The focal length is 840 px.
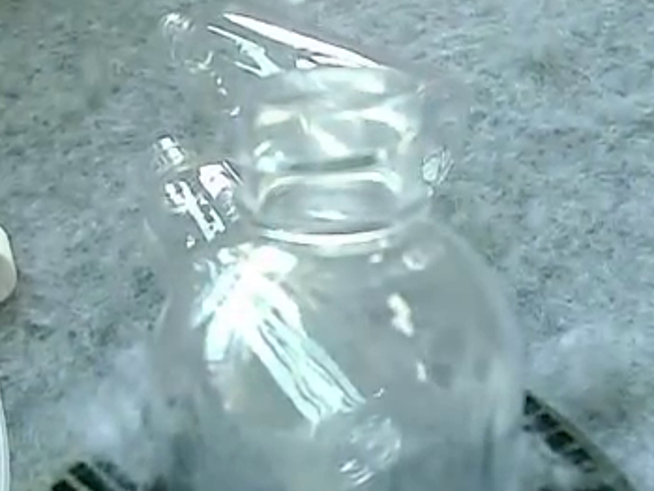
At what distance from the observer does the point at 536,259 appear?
0.798ft

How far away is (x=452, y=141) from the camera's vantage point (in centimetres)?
27.8

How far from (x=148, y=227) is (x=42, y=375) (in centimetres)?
5.9

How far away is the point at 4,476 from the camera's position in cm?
20.4

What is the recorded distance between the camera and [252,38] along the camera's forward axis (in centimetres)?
32.2

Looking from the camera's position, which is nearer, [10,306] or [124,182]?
[10,306]

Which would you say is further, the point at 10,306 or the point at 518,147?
the point at 518,147

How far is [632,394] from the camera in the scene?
0.213 meters

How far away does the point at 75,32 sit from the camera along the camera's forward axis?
0.336 meters

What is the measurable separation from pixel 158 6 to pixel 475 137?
148 mm

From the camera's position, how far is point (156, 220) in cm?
26.2

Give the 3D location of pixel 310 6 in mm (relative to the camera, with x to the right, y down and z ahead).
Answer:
(-7, -93, 337)

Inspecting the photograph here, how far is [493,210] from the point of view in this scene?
0.257 m

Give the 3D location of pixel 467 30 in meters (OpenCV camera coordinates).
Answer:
(0.050, -0.077, 0.317)

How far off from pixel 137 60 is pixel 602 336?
195 millimetres

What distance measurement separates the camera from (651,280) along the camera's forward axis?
0.776ft

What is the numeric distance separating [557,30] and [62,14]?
0.193 m

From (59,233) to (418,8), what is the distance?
16.1cm

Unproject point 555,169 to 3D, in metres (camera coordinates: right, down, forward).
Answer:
(0.068, -0.023, 0.267)

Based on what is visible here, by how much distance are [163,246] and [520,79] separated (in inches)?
5.22
